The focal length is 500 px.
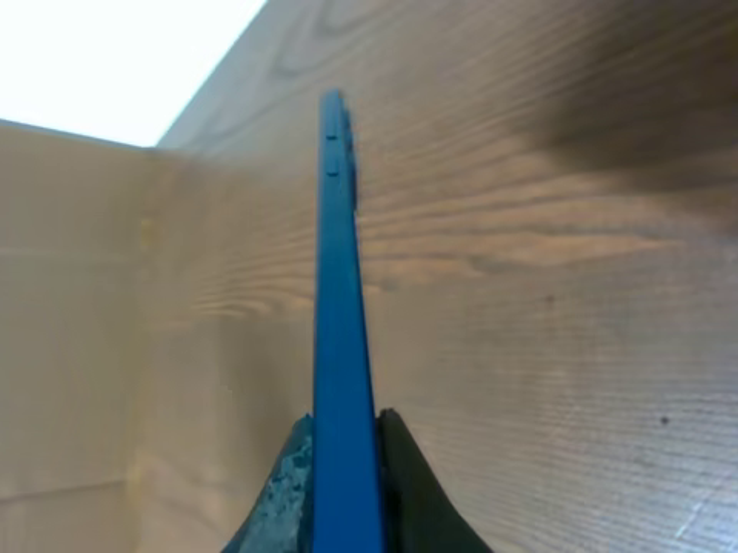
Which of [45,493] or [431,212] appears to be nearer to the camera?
[431,212]

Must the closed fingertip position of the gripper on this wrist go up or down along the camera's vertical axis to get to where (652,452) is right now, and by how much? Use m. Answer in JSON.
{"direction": "down", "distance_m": 0.035}

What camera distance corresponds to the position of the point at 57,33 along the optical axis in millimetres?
579

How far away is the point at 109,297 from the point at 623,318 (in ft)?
2.624

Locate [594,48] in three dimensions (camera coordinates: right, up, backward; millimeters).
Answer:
(101, 103, -231)

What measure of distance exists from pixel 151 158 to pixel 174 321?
32.2 cm

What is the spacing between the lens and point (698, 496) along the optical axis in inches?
7.56

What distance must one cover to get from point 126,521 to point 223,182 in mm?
612

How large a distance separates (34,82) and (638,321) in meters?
0.800

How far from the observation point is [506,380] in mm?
259

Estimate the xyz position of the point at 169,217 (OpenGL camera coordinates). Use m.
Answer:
(-0.298, 0.089, -0.726)

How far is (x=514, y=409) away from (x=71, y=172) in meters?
0.814

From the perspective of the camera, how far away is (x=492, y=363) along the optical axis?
0.872 feet

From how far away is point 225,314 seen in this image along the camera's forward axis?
54.6cm

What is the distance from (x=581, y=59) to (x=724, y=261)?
11.0 centimetres

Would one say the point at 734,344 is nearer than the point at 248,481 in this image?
Yes

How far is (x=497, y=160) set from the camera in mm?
270

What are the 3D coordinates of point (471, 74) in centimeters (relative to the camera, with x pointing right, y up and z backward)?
(5.8, 11.5, -28.7)

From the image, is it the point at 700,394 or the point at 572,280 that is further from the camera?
the point at 572,280

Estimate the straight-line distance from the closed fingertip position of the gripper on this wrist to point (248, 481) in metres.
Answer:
0.434

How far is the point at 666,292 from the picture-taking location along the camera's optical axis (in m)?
0.204

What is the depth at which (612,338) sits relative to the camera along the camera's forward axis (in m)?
0.219

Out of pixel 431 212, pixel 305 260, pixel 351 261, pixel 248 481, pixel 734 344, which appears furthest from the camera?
pixel 248 481

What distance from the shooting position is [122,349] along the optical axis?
0.809 m

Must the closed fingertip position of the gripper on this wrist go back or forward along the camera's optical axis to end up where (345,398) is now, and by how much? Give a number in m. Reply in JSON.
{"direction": "back", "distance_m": 0.020}

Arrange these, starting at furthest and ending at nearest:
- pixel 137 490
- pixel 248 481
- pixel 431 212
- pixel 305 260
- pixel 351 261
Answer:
pixel 137 490, pixel 248 481, pixel 305 260, pixel 431 212, pixel 351 261

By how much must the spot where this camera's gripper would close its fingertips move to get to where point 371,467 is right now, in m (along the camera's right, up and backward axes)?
(0.007, 0.009, 0.029)
